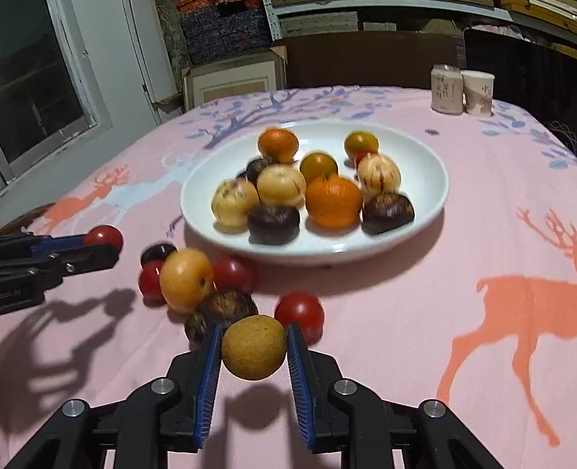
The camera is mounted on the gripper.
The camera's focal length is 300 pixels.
1. For my depth test, please say which of the brown-yellow round fruit at pixel (253, 347) and the spot at (426, 395) is the farther object.
the spot at (426, 395)
2. For my depth test, please say which of the spot at (181, 462) and the spot at (503, 338) is the farther object.
the spot at (503, 338)
3. For my depth test, please say which of the spot at (39, 117) and the spot at (250, 110) is the farther object.
the spot at (39, 117)
4. For my depth test, please say which of the spot at (224, 399) and the spot at (502, 185) is the farther object.
the spot at (502, 185)
5. Not the pixel distance, the real one: how far is the brown-yellow round fruit at pixel (253, 347) from the spot at (426, 395)?
101 mm
